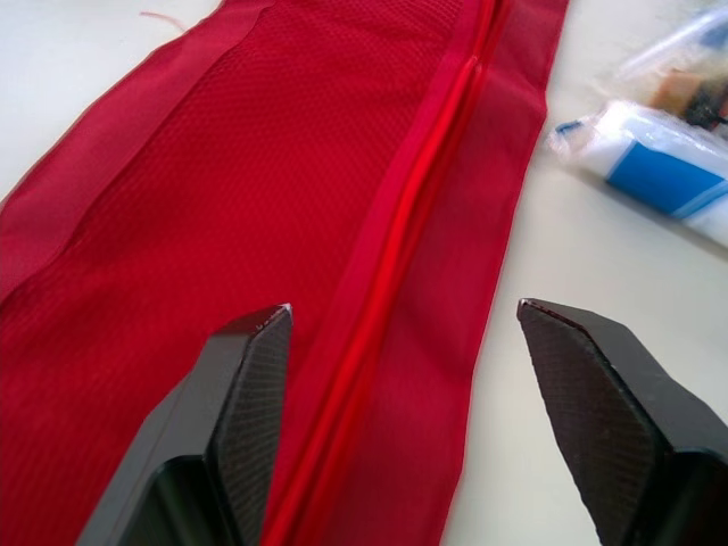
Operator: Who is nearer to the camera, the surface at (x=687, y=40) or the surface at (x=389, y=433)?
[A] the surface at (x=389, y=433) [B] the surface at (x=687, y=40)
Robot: A
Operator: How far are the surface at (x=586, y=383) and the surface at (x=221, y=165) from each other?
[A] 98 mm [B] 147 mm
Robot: B
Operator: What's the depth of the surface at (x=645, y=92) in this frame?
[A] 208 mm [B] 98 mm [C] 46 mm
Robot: A
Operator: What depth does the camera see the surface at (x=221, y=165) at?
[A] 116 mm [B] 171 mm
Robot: B
